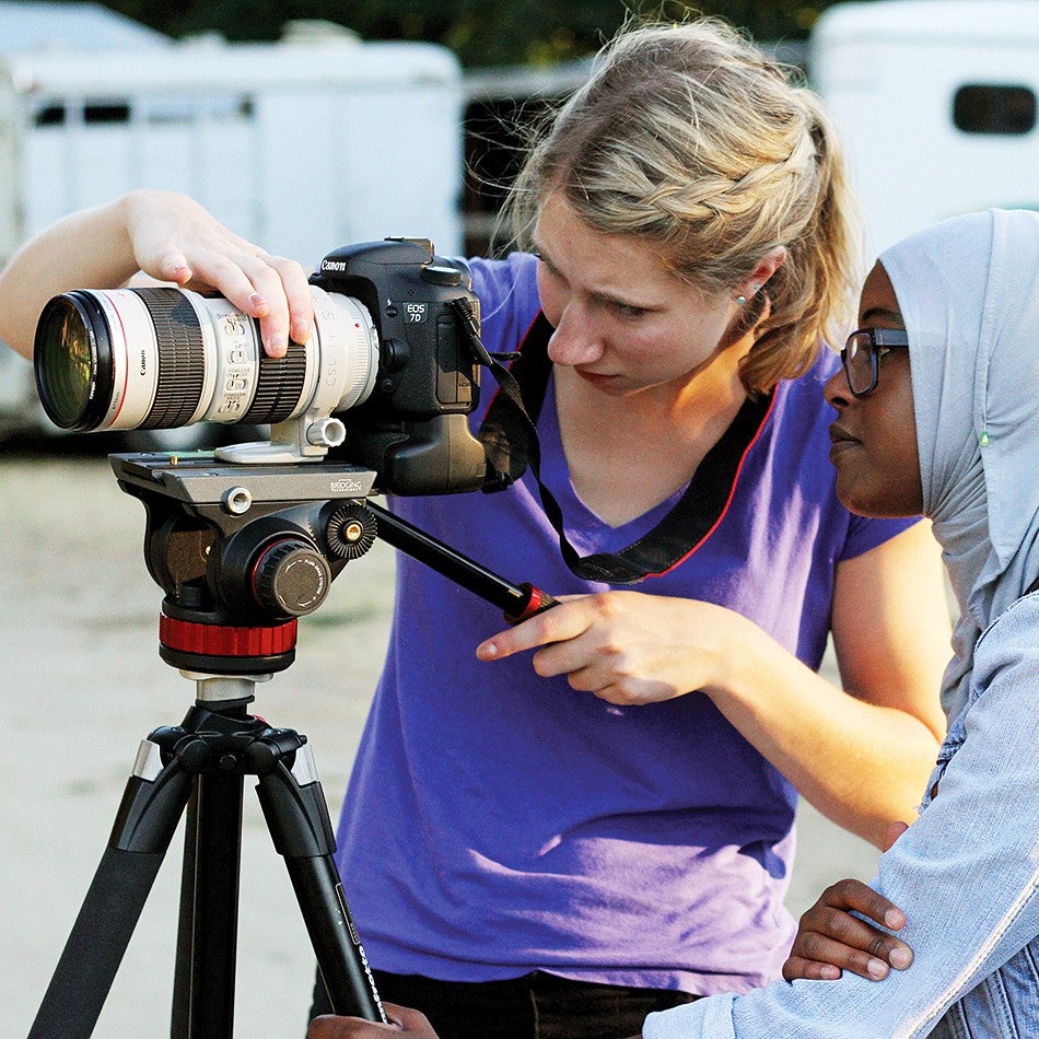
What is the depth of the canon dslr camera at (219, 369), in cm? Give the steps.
Edges: (36, 389), (478, 363)
Actual size ~ 27.0 cm
Apparent size = sqrt((478 - 36)**2 + (389 - 363)**2) = 443 px
Focal length ~ 3870 px
Depth = focal length * actual size / apparent size = 3870 * 27.0 / 443 = 235.9 cm
